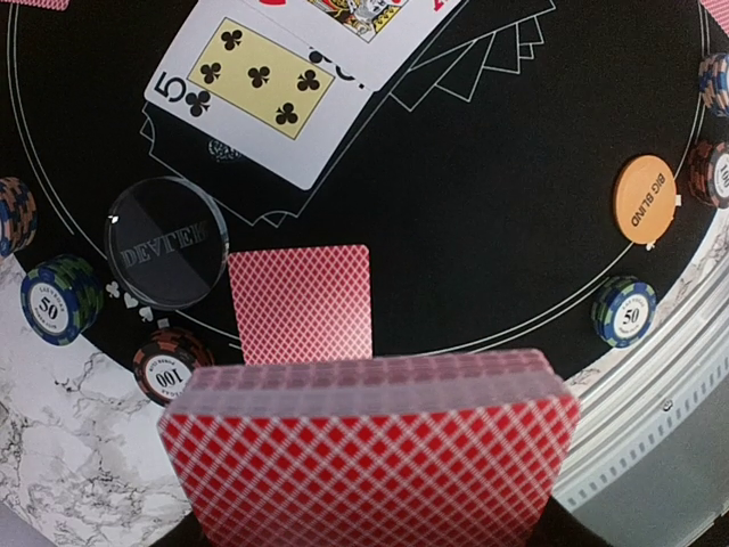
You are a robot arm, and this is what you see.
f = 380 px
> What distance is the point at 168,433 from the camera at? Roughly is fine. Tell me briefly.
The camera sees the point at 168,433 at a depth of 0.05 m.
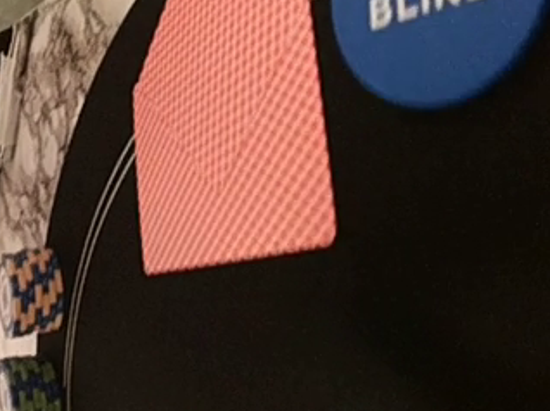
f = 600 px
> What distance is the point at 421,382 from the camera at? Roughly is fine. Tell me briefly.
The camera sees the point at 421,382 at a depth of 0.11 m.
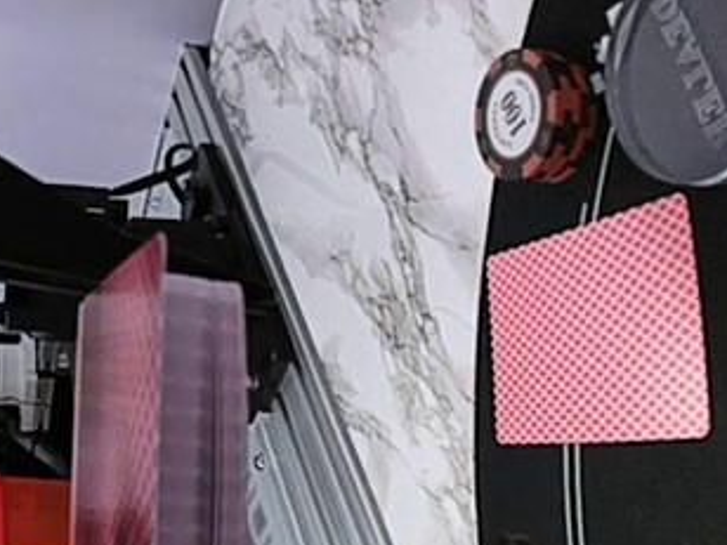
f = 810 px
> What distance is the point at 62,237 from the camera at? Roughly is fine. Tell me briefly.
The camera sees the point at 62,237 at a depth of 0.13 m.
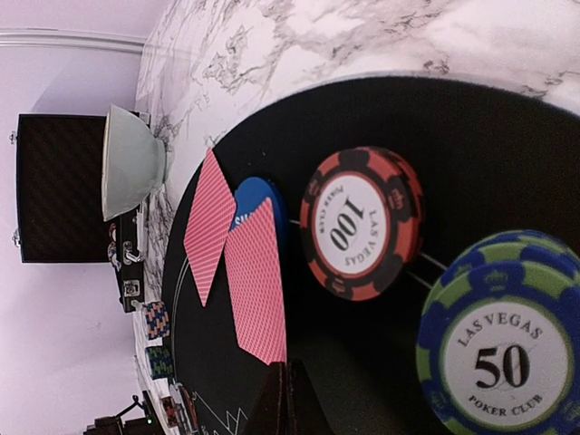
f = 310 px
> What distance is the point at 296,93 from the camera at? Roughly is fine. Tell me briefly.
The camera sees the point at 296,93 at a depth of 0.12 m.
